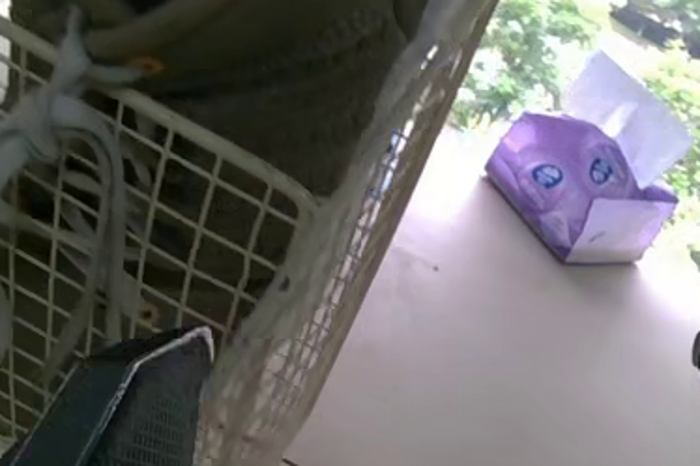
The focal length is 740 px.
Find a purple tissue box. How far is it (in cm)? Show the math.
Position in the image: (560, 169)
Edges: (509, 132), (644, 250)
Apparent size = sqrt((644 - 509)**2 + (250 - 132)**2) = 179 px
Physical size ~ 12.3 cm
Distance from the camera = focal length * physical size / apparent size = 740 * 12.3 / 179 = 50.8 cm
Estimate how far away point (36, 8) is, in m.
0.143
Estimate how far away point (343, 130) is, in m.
0.159
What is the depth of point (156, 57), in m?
0.135
